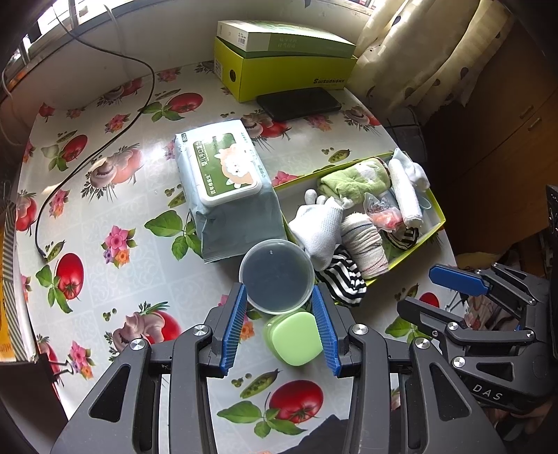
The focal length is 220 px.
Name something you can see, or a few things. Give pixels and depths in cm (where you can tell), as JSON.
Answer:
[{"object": "green case", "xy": [295, 337], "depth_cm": 17.8}, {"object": "tray", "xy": [331, 169], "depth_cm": 27.9}, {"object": "clear round container", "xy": [277, 276]}, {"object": "black cable", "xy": [105, 147]}]

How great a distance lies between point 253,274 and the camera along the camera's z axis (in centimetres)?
19.2

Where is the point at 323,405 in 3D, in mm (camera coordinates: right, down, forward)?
(60, 223, 208)

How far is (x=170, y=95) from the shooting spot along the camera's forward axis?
32.3 cm

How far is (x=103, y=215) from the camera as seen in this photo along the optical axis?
0.23m

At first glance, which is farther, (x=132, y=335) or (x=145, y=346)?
(x=132, y=335)

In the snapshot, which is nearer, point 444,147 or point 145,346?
point 145,346

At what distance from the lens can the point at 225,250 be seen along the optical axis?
0.730 ft

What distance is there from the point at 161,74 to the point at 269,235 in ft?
1.50

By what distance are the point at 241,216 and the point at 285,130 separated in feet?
0.67

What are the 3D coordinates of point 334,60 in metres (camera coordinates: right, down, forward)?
(0.118, -0.355, 0.319)

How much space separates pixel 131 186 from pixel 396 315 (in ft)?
1.41

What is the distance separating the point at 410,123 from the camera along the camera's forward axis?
24.92 inches

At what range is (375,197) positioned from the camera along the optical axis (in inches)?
10.58

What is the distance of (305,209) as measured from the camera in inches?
9.38

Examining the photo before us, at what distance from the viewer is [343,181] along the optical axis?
0.27 metres

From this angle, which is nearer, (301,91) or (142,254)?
(142,254)

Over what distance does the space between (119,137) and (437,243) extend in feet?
2.02
